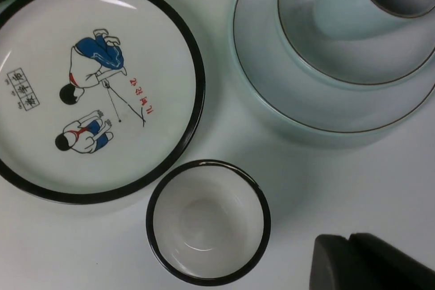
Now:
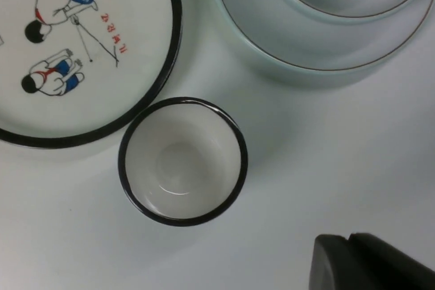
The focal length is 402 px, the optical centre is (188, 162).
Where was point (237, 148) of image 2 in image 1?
[259, 207]
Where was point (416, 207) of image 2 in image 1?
out of view
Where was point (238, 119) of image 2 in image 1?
[258, 177]
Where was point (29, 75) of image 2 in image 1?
[62, 134]
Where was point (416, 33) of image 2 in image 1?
[428, 97]
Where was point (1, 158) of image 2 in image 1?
[32, 211]
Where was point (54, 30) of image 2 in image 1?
[86, 93]
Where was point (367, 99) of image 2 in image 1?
[383, 159]
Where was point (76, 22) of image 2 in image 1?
[107, 86]
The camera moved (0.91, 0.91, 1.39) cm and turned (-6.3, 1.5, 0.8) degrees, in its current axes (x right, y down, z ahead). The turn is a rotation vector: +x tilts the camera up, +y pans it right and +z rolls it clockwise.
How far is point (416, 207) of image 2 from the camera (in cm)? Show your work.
Same point in image 1: out of view, so can't triangulate
Depth ≈ 32.0 cm
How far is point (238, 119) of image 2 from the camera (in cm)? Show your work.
Same point in image 1: (258, 177)
Lens distortion: small
Without the rotation = (258, 177) rotated by (6.3, -1.5, -0.8) degrees = (247, 132)
Shift in y = 132 − 119 = 13 px
Pixels from centre = 132 − 162 = -30 px
Depth = (focal length × move down − pixels from centre × move ahead) / shift = (402 × 0.91 − (-30) × 1.39) / 13 = (365.82 − (-41.7)) / 13 = 407.52 / 13 = 31.3 cm
